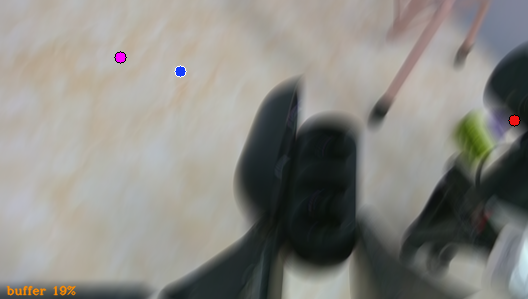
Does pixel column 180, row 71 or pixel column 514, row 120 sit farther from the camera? pixel column 180, row 71
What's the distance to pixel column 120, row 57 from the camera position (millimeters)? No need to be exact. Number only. 439
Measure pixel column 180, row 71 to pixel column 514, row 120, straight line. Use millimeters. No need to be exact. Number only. 336
